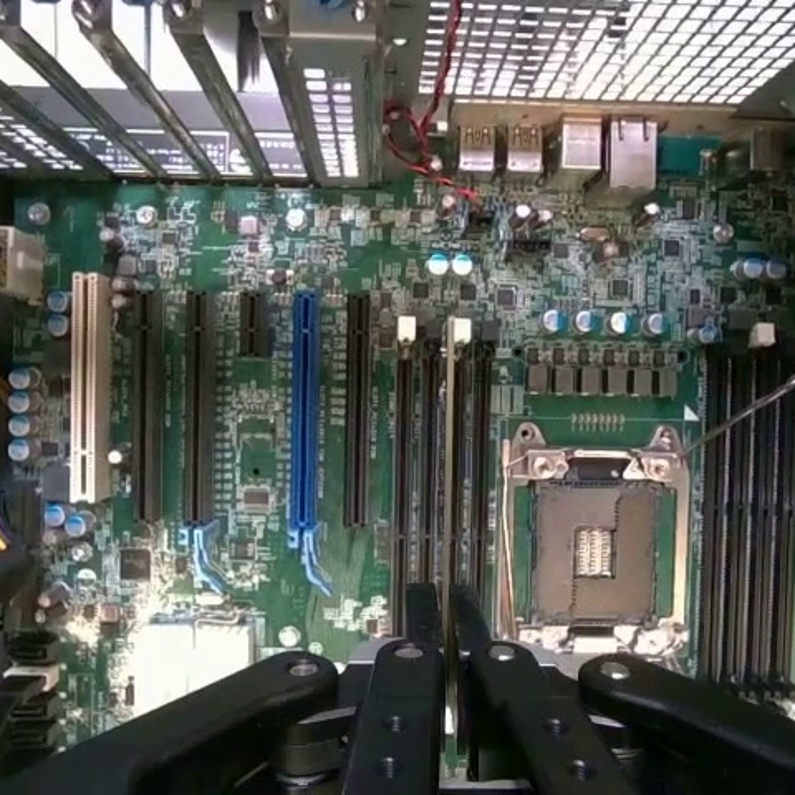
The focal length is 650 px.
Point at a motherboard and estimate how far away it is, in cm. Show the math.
Location: (298, 404)
Edge pixels: (16, 467), (706, 416)
Apparent size = √((706 − 16)² + (467 − 416)²) = 692 px
Physical size ≈ 27.5 cm
Depth = focal length × physical size ÷ apparent size = 650 × 27.5 ÷ 692 = 25.8 cm
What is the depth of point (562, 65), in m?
0.19
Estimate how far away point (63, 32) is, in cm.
15.1
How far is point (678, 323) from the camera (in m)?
0.26
